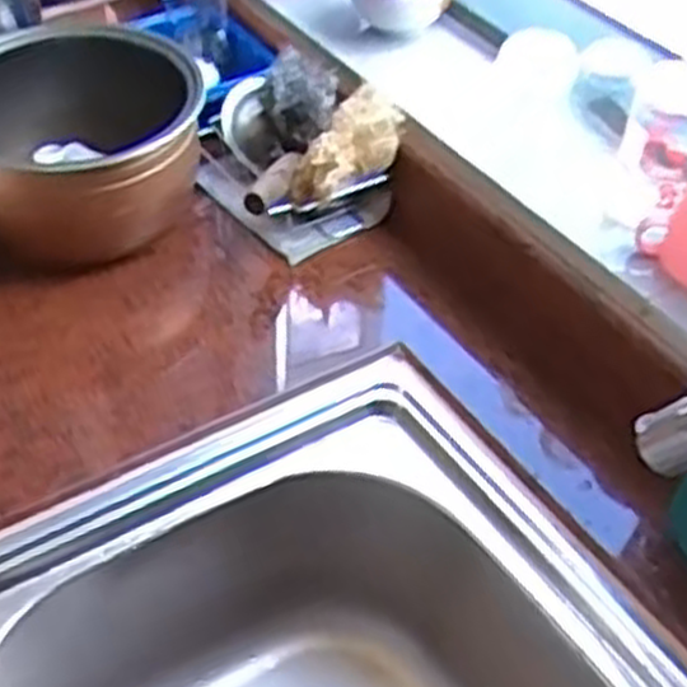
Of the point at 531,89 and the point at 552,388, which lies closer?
the point at 552,388

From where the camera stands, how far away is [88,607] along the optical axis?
0.65 m

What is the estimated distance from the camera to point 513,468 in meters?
0.68

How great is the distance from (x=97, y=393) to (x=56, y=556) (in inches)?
5.01

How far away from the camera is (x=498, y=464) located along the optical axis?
0.69m

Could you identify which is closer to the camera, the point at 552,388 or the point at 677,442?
the point at 677,442

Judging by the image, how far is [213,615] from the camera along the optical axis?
71.4 centimetres

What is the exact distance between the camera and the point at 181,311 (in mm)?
766

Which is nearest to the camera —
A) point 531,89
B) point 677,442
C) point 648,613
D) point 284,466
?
point 677,442

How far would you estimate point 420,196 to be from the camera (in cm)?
81.4

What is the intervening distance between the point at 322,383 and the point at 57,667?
0.873ft

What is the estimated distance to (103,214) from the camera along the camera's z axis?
745 mm

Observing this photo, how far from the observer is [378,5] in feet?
2.86

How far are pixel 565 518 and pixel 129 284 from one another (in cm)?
37.2

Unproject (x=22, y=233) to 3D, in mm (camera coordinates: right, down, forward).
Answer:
(-239, -81, 750)

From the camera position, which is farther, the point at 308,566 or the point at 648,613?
the point at 308,566

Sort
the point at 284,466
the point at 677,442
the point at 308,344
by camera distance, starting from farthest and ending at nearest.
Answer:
the point at 308,344
the point at 284,466
the point at 677,442

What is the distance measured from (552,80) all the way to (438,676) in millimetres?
455

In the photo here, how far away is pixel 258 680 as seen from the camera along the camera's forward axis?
764 millimetres

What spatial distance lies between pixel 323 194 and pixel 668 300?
10.71 inches

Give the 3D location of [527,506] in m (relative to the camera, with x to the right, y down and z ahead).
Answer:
(0.122, 0.108, 0.665)

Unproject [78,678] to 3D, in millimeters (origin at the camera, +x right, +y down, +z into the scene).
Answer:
(-183, 231, 673)

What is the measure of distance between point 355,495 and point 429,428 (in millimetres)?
69
